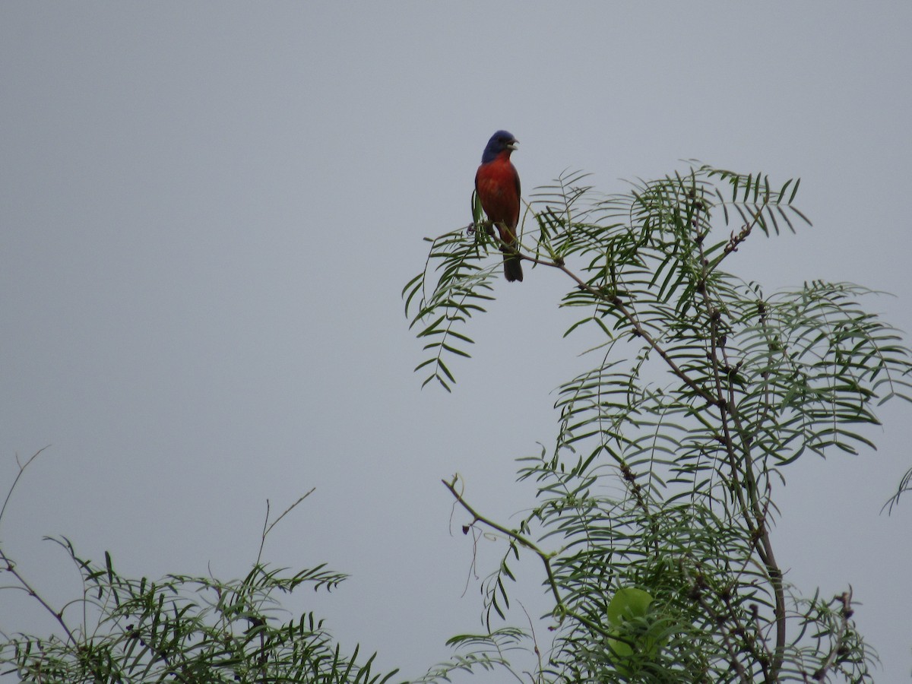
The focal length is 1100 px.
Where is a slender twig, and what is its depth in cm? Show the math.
Position in the image: (532, 548)
Endpoints: (446, 480), (612, 638)
Size in pixels = sqrt((612 - 446)^2 + (638 - 480)^2) = 229 px
Actual size: about 19.0 cm
Distance = focal length * actual size / size in pixels = 1100 * 19.0 / 229 = 91.3 cm
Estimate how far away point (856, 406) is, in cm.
90.2
